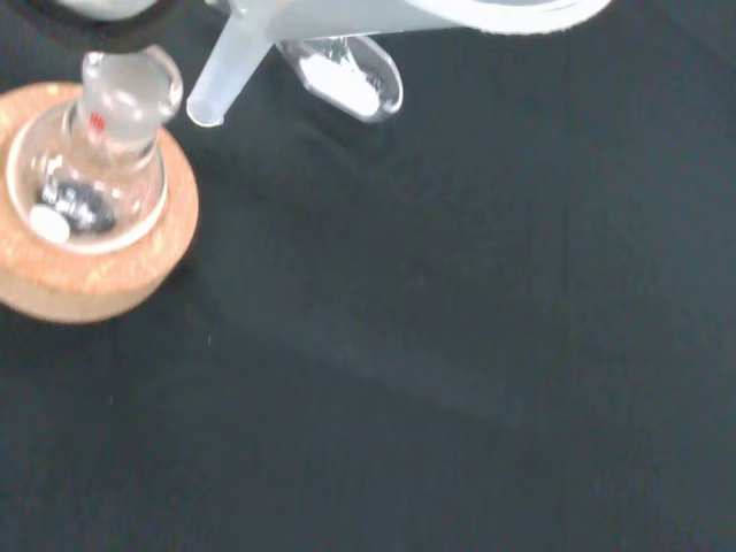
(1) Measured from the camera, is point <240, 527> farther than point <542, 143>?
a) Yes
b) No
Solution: b
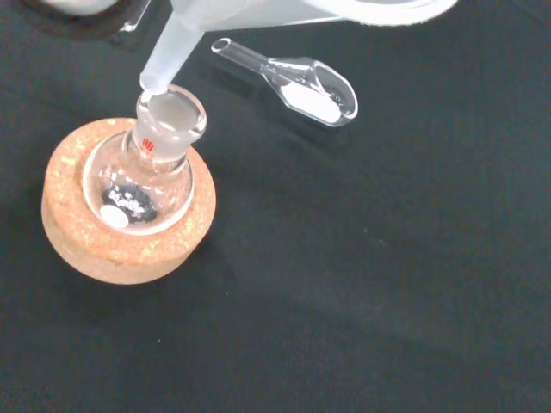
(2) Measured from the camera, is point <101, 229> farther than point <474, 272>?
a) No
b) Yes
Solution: a
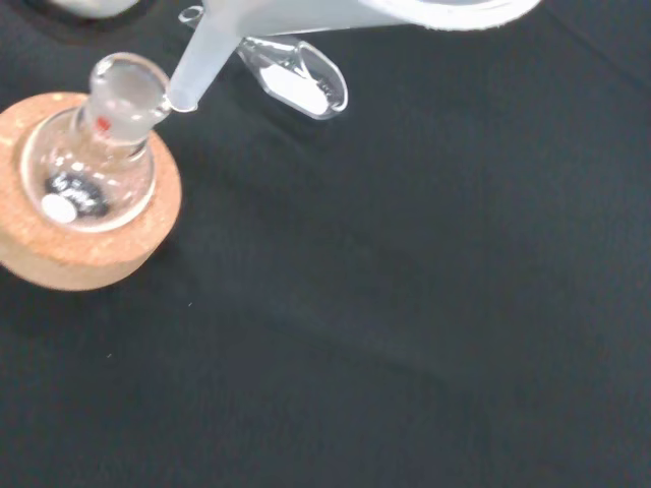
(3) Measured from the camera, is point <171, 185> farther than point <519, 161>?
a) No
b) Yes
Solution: a
